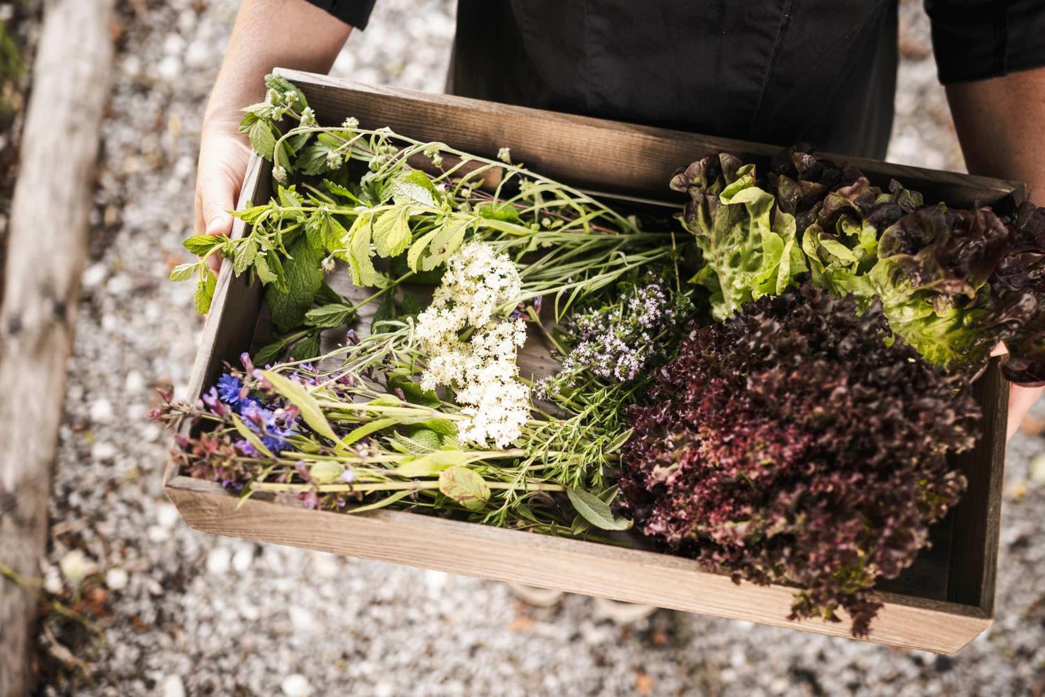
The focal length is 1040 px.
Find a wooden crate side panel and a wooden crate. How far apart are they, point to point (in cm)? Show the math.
Wooden crate side panel: at (556, 565), depth ≈ 66.5 cm
Wooden crate: at (598, 566), depth ≈ 65.5 cm
Offset across the image ≈ 2.6 cm
Depth offset = 66.5 - 65.5 = 1.0 cm
Straight-line distance = sqrt(offset across the image^2 + depth offset^2) = sqrt(2.6^2 + 1.0^2) = 2.8 cm
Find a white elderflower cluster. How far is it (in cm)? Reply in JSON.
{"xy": [482, 346], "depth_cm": 71.1}
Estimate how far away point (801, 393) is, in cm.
61.5
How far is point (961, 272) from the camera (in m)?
0.632
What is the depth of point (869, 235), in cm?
66.0
